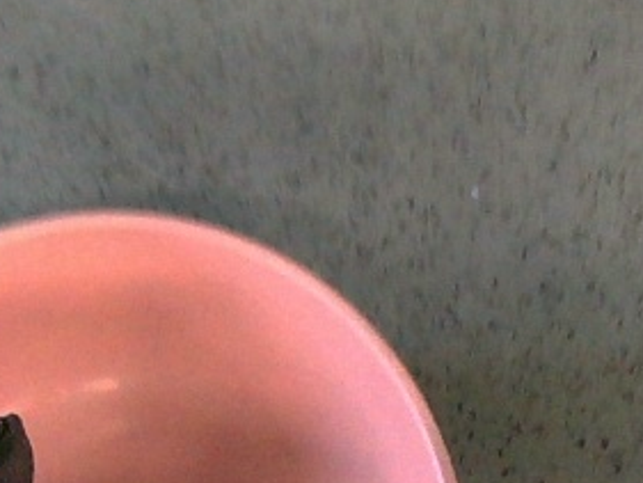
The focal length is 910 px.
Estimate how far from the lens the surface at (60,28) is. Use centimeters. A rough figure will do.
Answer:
26
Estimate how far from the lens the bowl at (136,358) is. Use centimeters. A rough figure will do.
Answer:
20
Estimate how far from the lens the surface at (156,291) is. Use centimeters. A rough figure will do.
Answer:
18
